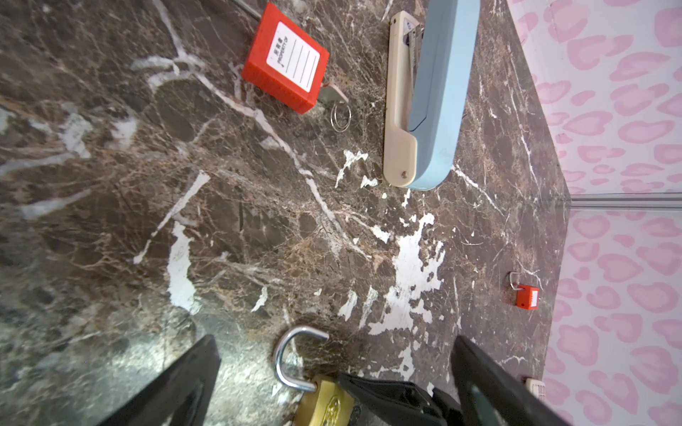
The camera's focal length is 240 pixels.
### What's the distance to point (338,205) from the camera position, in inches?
7.7 in

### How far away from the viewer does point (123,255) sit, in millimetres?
119 mm

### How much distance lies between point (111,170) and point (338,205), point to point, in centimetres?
13.8 cm

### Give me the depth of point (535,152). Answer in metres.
0.489 m

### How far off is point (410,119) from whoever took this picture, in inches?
8.0 in

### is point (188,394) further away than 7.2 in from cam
no

